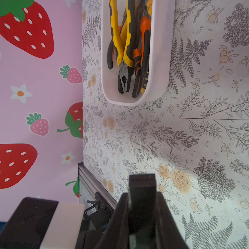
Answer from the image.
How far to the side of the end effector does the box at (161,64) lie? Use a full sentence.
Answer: Measured sideways from the fingers, the position of the box at (161,64) is 1.3 inches right.
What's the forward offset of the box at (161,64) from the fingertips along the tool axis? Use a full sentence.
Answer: In the pointing direction, the distance still to close between the jaws and the box at (161,64) is 7.1 inches.
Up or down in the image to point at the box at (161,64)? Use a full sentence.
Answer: In the wrist camera image, pointing straight at the box at (161,64) requires the gripper to move up.
